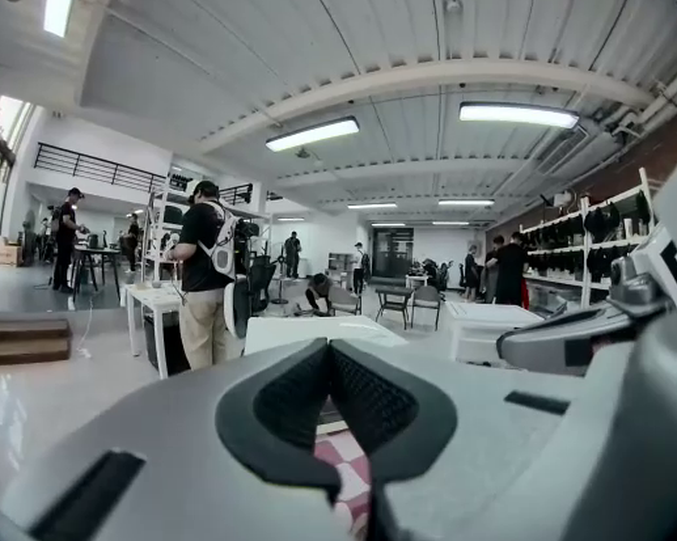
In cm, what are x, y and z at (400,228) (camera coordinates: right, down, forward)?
(160.5, -106.4, 491.3)

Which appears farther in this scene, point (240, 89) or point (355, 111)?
point (355, 111)

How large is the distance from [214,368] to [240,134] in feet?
9.587

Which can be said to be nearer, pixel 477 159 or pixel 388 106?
pixel 388 106

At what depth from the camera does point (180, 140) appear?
6.657 ft

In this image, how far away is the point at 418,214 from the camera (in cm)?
481.7

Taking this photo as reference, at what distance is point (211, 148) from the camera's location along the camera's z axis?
2.266m

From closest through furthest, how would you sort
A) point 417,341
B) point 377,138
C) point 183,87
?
point 183,87 < point 377,138 < point 417,341

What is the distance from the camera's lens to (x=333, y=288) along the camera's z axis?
9.688 feet

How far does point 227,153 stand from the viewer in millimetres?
2761

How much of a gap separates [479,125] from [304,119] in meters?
2.288

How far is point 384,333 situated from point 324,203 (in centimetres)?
454.1

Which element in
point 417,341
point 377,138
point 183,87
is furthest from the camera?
point 417,341

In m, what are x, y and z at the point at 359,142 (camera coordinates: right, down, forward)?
(0.336, -1.913, 2.565)

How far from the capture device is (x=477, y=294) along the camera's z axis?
180.45 inches

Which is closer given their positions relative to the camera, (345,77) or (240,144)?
(345,77)

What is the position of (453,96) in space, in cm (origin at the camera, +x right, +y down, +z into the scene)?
(125.8, -177.8, 143.2)

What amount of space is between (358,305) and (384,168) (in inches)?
97.25

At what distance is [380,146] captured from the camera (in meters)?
2.646

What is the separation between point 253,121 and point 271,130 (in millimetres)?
421

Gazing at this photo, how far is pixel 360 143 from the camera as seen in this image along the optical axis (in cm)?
258.6

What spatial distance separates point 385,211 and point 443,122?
3.025 m

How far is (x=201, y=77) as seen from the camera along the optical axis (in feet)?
3.688
